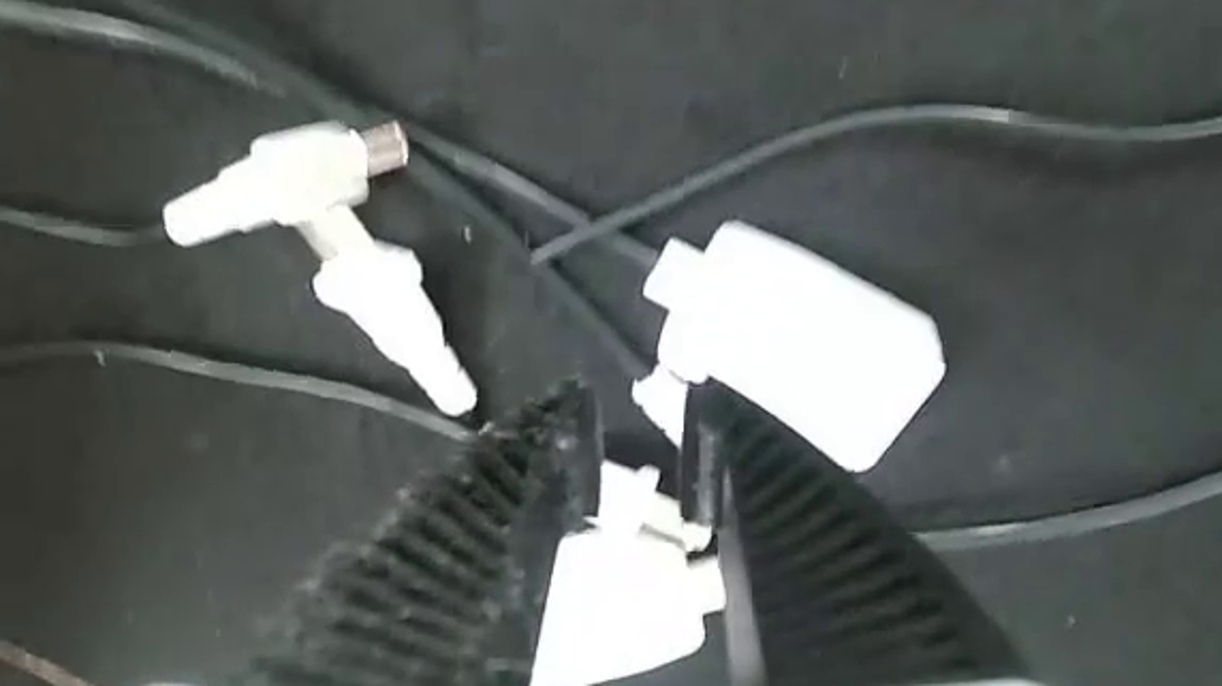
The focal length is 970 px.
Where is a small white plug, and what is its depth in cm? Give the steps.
Pixel: (306, 172)
Opposite edges: (164, 209), (407, 148)
Apparent size = √((407 - 164)² + (209 - 148)²) = 251 px
True size ≈ 4.5 cm
Depth = focal length × true size / apparent size = 970 × 4.5 / 251 = 17.4 cm
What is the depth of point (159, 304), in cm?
20.6
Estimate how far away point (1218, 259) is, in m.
0.19
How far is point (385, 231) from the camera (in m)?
0.20
